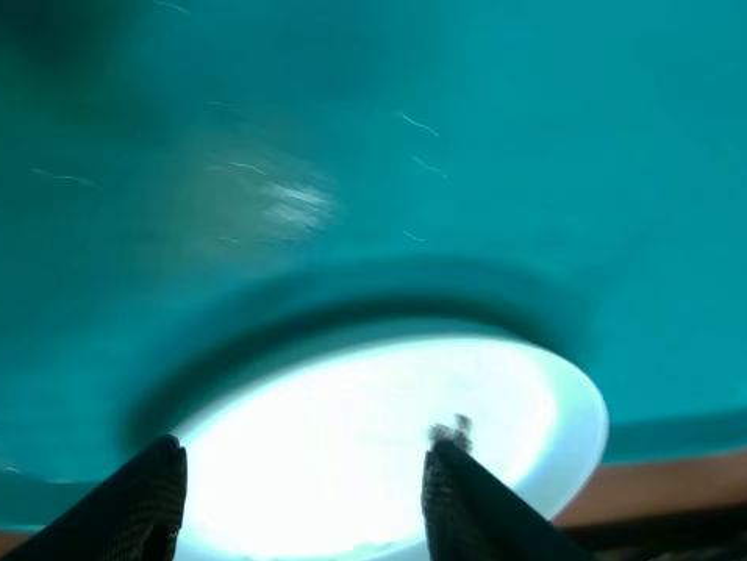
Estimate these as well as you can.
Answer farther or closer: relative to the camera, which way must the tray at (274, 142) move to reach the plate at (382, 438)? farther
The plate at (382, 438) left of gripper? no
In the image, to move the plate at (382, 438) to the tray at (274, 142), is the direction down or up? up
